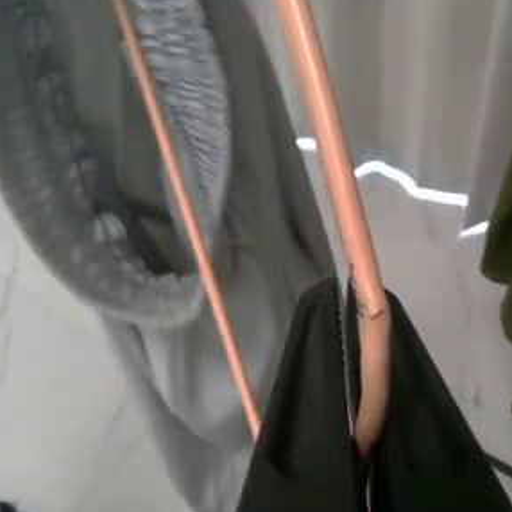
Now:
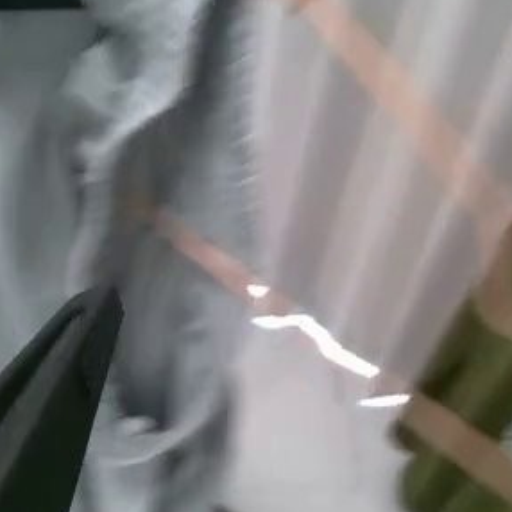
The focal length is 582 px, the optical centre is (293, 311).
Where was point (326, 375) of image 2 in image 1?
[416, 213]
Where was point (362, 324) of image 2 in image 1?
[438, 157]
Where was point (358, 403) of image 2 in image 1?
[456, 236]
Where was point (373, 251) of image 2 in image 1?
[431, 68]
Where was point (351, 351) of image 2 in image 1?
[432, 188]
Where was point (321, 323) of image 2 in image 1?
[395, 165]
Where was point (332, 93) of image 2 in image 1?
out of view
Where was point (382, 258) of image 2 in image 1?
[443, 74]
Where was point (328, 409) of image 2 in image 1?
[424, 250]
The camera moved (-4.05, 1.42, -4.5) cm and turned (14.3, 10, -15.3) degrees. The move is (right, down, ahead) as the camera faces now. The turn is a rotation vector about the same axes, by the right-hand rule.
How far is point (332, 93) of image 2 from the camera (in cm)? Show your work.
Match in image 1: out of view, so can't triangulate
Depth ≈ 139.0 cm
